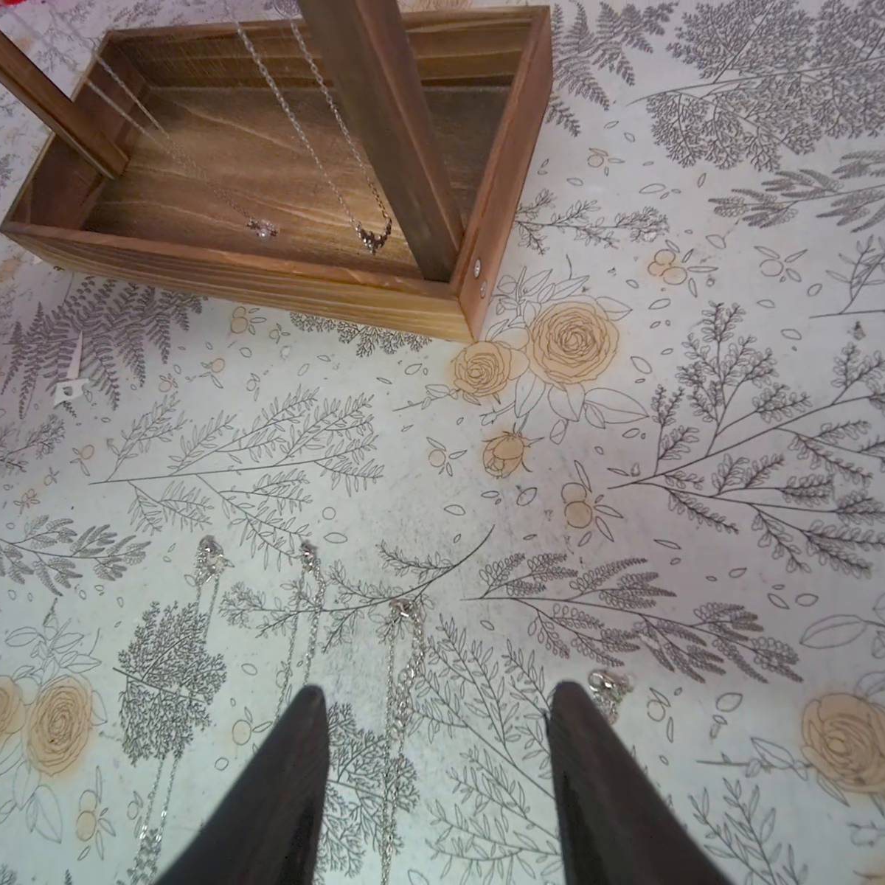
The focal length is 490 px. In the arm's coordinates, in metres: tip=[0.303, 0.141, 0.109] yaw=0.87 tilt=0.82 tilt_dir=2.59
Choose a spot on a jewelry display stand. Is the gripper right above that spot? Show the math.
Jewelry display stand: at (441, 81)
Spot straight below the gripper: (477, 675)
Gap right in the image ≈ -0.015 m
Gap up in the image ≈ 0.272 m
Image right, in the arm's axes = (cos(yaw), sin(yaw)) = (cos(0.87), sin(0.87)) = (0.645, 0.764)
Image up, in the arm's axes = (-sin(yaw), cos(yaw)) = (-0.764, 0.645)
Move = gap right × image right + gap up × image up = -0.015 × (0.645, 0.764) + 0.272 × (-0.764, 0.645) = (-0.217, 0.164) m
Goal = tip + move = (0.303, 0.141) + (-0.217, 0.164) = (0.086, 0.305) m
Length of the move = √((-0.217)² + 0.164²) = 0.272 m
Lined up (within 0.02 m)? 0.272 ≥ 0.02, so no
